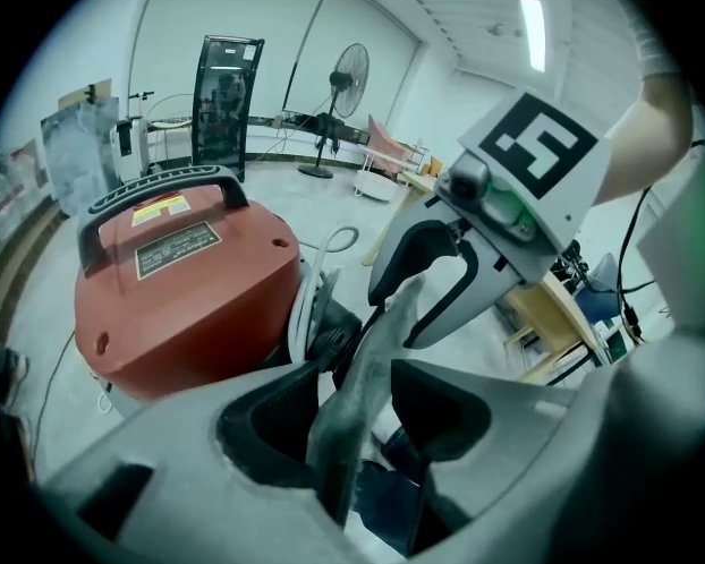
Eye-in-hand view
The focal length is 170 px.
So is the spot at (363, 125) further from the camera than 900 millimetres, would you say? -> Yes
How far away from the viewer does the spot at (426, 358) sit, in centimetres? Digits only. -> 62.2
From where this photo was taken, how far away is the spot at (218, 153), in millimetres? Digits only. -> 864
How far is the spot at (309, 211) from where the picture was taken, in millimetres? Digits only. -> 1106
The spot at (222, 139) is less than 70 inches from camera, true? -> Yes
